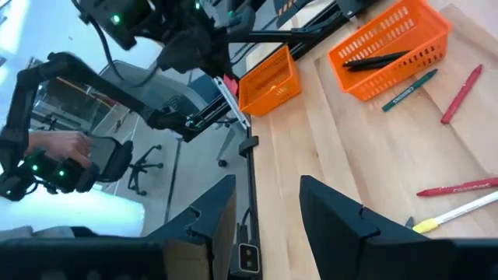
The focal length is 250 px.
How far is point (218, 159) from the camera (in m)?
2.092
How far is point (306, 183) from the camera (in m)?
0.097
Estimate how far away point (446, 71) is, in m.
0.352
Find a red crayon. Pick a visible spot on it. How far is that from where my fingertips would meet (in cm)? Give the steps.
Where the fingertips would meet: at (271, 185), depth ≈ 10.9 cm
Red crayon: at (475, 75), depth ≈ 32.1 cm
Ahead = object depth - fingertip depth = 32.1 - 10.9 = 21.2 cm
Right of the fingertips ≈ 28.3 cm
Down from the fingertips ≈ -10.5 cm
Total distance = sqrt(ahead^2 + right^2 + down^2) = sqrt(21.2^2 + 28.3^2 + (-10.5)^2) = 36.9 cm
